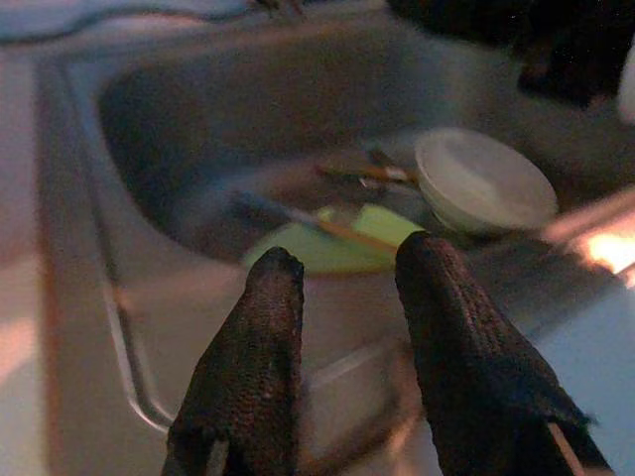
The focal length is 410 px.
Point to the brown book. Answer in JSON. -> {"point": null}
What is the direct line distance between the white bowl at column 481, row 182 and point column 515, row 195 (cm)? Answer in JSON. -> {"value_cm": 3.9}
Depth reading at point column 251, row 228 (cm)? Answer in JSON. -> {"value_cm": 44.5}
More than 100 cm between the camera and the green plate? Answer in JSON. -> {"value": false}
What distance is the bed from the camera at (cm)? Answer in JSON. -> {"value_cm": null}
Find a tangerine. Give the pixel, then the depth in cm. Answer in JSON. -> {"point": null, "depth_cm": null}
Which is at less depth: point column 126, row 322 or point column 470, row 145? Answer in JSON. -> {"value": "point column 126, row 322"}
